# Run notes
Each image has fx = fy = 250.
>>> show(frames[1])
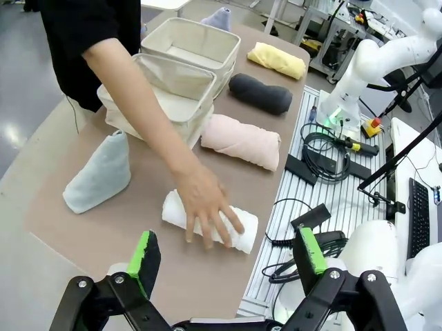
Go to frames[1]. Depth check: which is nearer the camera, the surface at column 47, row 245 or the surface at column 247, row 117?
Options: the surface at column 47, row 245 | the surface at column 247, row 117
the surface at column 47, row 245

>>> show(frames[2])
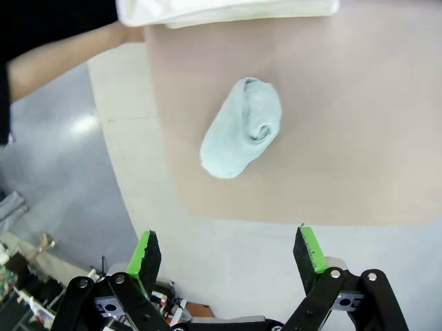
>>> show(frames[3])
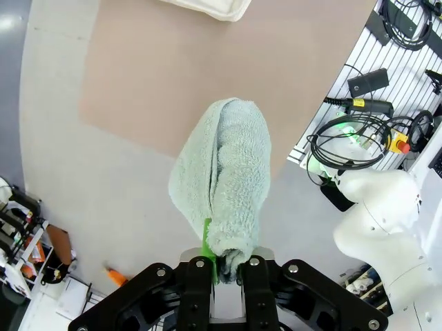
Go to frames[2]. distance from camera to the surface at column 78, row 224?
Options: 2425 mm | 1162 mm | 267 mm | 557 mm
2425 mm

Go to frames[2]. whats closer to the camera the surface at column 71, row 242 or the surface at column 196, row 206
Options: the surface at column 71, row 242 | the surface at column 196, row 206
the surface at column 196, row 206

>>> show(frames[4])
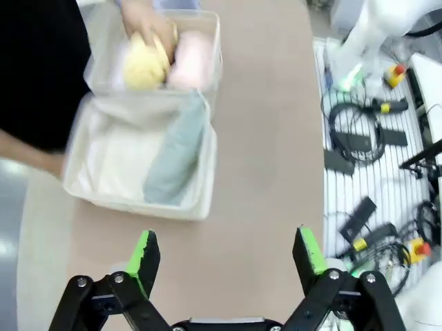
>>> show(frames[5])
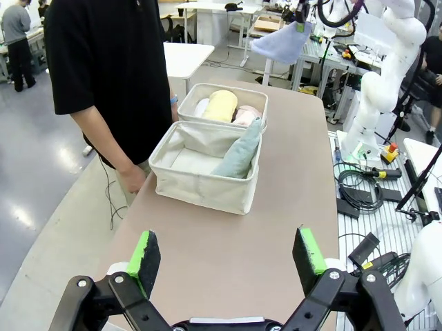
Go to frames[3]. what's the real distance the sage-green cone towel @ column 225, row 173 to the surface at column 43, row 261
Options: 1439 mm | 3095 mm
3095 mm

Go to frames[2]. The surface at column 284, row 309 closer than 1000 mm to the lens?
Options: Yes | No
No

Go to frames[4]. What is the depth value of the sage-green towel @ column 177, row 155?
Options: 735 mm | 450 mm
450 mm

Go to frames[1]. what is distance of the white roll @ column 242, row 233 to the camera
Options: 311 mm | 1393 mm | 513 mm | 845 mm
513 mm

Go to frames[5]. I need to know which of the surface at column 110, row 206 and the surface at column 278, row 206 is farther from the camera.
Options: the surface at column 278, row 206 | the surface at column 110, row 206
the surface at column 110, row 206

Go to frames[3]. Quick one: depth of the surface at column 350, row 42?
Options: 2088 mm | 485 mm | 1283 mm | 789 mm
485 mm

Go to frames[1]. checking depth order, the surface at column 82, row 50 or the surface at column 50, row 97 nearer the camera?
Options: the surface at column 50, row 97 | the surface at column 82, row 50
the surface at column 82, row 50

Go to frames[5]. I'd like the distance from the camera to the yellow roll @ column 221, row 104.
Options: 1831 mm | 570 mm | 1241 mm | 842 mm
842 mm

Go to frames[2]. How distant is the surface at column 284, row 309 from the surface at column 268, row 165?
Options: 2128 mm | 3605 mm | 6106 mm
2128 mm

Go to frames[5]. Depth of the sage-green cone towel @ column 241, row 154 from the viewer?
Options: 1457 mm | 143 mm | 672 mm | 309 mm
672 mm

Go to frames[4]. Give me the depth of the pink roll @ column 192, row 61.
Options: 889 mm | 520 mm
520 mm

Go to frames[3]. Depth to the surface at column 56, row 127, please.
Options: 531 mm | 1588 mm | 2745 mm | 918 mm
1588 mm

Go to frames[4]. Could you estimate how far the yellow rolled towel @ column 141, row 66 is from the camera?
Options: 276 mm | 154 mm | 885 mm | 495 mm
495 mm

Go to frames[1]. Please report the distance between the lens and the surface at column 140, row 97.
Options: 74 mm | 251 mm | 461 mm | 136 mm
461 mm

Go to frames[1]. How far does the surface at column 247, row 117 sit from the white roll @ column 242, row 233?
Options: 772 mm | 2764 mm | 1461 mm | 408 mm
408 mm

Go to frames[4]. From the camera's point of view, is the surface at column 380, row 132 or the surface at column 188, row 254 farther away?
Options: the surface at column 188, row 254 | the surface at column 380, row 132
the surface at column 380, row 132

